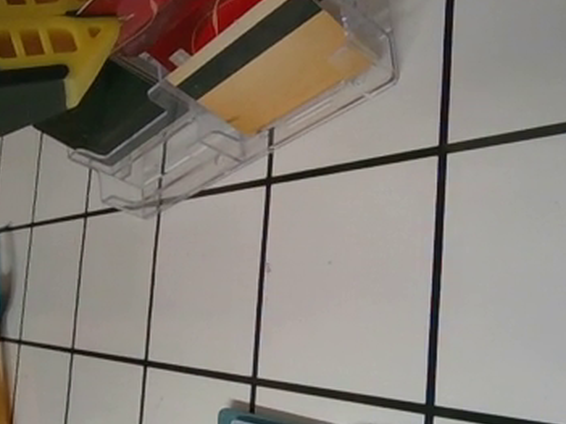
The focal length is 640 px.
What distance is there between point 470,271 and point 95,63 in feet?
0.540

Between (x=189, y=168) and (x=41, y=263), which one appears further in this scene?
(x=41, y=263)

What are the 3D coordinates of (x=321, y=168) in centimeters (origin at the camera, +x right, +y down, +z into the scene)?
(1.8, -1.9, 29.9)

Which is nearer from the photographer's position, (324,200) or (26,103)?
(26,103)

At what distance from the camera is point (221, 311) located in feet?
1.092

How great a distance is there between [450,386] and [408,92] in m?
0.120

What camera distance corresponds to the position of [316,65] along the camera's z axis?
0.286 metres

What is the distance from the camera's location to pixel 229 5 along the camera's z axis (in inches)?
10.98

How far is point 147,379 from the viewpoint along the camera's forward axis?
372mm

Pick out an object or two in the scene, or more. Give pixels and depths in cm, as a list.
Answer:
- dark grey-black credit card (120, 112): 34.3 cm

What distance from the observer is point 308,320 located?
0.287 metres

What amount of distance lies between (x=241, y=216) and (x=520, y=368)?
0.166 metres

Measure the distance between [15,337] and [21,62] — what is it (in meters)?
0.363

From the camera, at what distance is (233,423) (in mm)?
297

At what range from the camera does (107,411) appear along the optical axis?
398 mm

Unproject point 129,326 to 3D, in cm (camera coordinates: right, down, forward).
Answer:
(-9.7, 7.3, 39.6)

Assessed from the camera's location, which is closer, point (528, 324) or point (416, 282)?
point (528, 324)

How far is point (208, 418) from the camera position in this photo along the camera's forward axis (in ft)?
1.066
